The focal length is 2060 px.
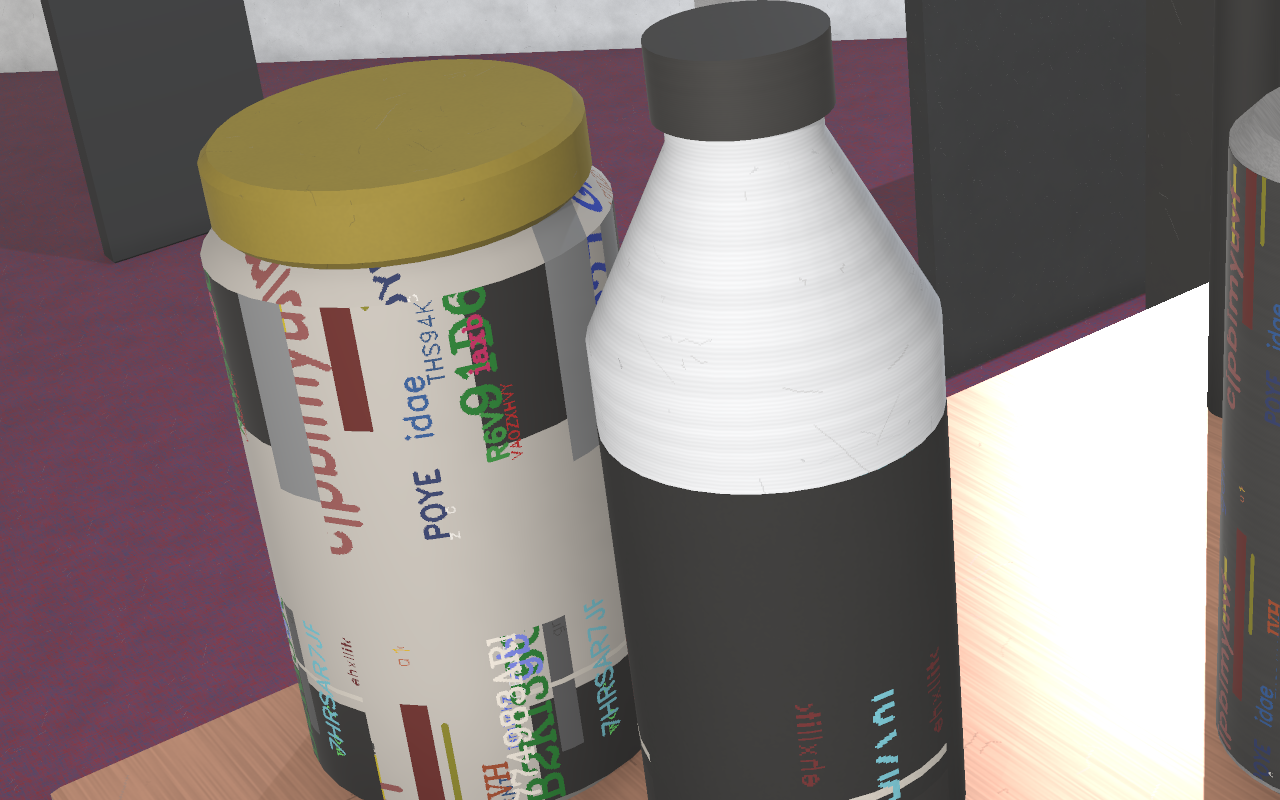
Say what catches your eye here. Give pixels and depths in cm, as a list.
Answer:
- jar (428, 421): 37.2 cm

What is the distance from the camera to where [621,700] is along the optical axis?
0.417m

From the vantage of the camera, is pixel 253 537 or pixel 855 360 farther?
pixel 253 537

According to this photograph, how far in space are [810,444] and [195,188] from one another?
3.068 metres

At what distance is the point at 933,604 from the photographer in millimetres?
353

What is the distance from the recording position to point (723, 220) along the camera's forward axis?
321mm

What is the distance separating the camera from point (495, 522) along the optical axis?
1.259 ft

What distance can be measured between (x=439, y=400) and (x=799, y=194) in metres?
0.084

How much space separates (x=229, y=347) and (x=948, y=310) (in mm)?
2215

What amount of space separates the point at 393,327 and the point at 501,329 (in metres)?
0.020

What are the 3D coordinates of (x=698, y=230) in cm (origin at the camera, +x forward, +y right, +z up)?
(32.3, 0.9, 2.7)

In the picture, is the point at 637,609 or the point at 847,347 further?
the point at 637,609

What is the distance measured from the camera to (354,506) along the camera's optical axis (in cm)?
38.2

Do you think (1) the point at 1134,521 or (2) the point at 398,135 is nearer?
(2) the point at 398,135

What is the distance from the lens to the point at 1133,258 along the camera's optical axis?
2.707 metres

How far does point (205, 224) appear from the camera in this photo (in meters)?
3.313

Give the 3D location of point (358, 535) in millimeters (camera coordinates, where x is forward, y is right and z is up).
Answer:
(385, -53, -25)

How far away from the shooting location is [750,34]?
1.052ft
